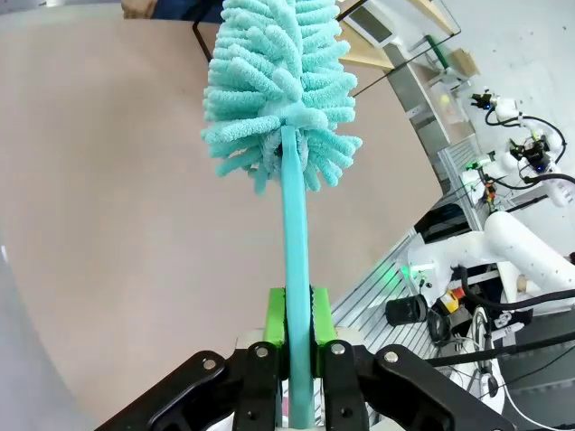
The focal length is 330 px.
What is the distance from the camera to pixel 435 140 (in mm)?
1858

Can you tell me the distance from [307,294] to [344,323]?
0.683 m

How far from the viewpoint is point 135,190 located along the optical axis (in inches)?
15.26

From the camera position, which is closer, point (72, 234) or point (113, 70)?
point (72, 234)

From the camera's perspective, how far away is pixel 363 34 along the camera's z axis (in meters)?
0.628

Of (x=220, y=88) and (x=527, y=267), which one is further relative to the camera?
(x=527, y=267)

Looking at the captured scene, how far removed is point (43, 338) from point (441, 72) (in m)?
2.570

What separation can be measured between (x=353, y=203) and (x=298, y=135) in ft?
1.855

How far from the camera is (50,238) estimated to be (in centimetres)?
29.7

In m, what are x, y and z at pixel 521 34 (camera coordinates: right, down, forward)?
(2.437, -1.906, 2.417)

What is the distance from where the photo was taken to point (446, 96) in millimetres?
2025

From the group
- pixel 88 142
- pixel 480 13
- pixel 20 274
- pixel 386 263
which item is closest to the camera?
pixel 20 274

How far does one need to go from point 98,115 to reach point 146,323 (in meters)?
0.280

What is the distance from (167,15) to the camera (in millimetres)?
752

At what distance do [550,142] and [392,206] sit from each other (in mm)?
1476

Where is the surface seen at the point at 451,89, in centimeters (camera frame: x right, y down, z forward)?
(126.6, -98.3, 219.2)

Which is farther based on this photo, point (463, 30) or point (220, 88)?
point (463, 30)

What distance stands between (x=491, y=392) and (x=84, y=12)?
1.705m

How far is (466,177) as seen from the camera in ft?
6.216

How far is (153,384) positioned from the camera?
0.322 meters

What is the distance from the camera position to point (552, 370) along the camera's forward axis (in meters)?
2.197

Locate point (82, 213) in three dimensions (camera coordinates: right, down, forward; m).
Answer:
(-0.239, -0.003, 0.332)

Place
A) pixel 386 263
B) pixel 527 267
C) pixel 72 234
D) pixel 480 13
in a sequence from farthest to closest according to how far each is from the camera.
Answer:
pixel 480 13 > pixel 386 263 > pixel 527 267 > pixel 72 234
